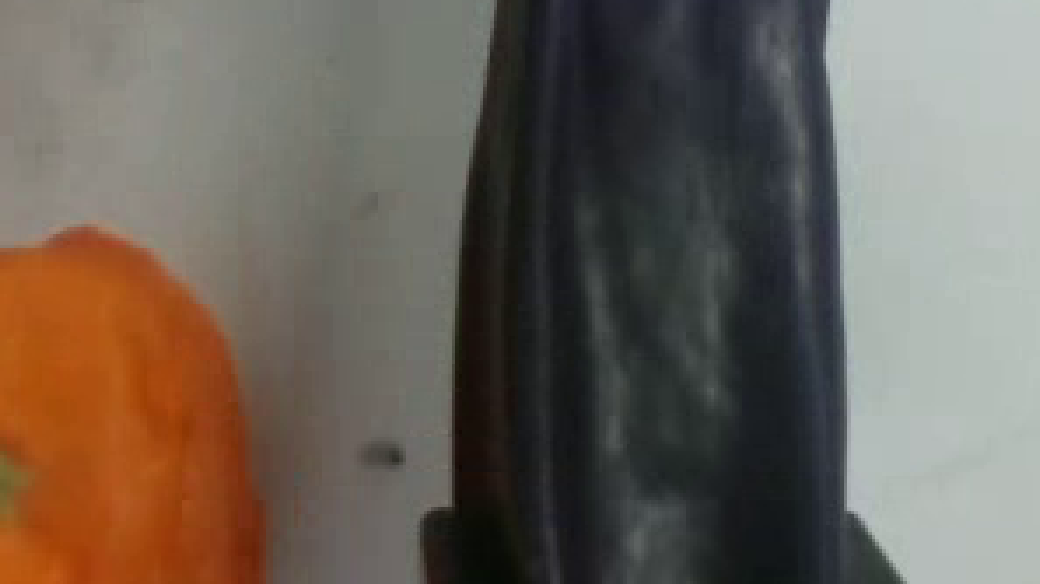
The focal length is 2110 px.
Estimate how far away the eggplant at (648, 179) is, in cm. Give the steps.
Real size ≈ 2.9 cm
Edges: (470, 180), (834, 179)
Apparent size = √((834 - 470)² + (180 - 179)²) = 364 px
Depth = focal length · real size / apparent size = 2110 · 2.9 / 364 = 16.8 cm
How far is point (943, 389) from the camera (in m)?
0.26
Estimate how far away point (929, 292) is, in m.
0.26
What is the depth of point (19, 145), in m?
0.26
